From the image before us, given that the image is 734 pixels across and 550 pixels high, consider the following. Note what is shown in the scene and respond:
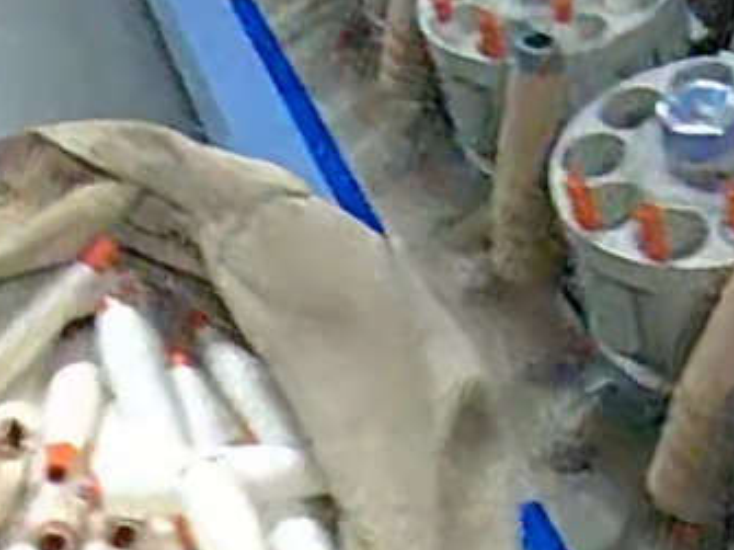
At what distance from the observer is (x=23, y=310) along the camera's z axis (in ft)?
3.173

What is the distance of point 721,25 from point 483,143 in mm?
359

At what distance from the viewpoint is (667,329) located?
1054 millimetres

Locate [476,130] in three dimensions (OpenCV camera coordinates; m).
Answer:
(0.109, -0.144, 1.318)

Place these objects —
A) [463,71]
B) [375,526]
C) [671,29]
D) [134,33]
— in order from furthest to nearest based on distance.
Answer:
[134,33]
[671,29]
[463,71]
[375,526]

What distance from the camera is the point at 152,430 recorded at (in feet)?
2.974

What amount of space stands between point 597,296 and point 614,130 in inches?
5.92

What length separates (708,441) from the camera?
1073 mm

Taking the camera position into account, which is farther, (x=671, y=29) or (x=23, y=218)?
(x=671, y=29)

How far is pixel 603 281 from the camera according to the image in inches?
42.30

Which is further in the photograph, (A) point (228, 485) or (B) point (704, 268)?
(B) point (704, 268)

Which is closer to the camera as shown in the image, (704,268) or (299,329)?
(299,329)

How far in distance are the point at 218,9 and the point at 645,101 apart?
5.222 feet

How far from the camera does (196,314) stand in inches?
40.37

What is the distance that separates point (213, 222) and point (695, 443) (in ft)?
1.484

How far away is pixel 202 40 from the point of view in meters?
2.627

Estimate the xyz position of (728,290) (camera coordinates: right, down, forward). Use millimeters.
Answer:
(277, 12, 999)

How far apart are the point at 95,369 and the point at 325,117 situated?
1.550 m

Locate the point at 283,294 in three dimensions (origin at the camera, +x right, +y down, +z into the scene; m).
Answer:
(-0.053, 0.013, 0.872)

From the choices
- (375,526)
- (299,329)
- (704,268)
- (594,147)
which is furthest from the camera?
(594,147)

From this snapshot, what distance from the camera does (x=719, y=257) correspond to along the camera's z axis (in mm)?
996

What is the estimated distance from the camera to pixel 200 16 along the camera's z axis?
2.623m

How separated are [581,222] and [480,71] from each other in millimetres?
241
